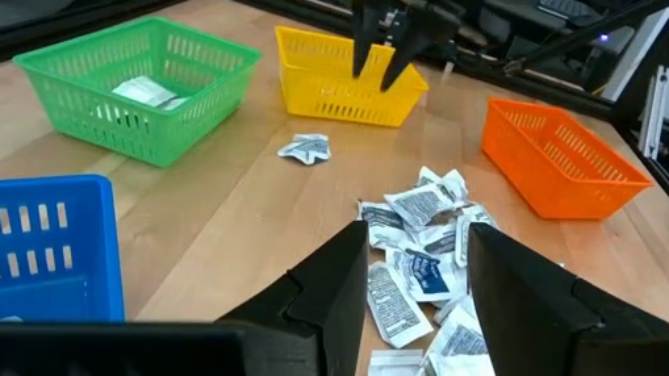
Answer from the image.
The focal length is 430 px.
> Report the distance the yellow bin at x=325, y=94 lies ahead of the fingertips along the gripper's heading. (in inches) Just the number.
12.6
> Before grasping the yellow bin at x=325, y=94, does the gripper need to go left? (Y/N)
Y.
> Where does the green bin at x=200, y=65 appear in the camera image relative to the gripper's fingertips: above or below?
Above.
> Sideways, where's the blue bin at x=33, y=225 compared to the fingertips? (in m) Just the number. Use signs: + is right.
-0.170
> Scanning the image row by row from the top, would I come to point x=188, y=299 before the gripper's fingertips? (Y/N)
N.
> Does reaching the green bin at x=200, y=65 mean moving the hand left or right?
left
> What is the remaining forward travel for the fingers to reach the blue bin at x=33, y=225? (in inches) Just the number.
3.1
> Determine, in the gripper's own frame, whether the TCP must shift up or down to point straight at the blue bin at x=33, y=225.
down
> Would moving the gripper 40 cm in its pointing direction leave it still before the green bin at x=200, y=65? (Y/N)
N.
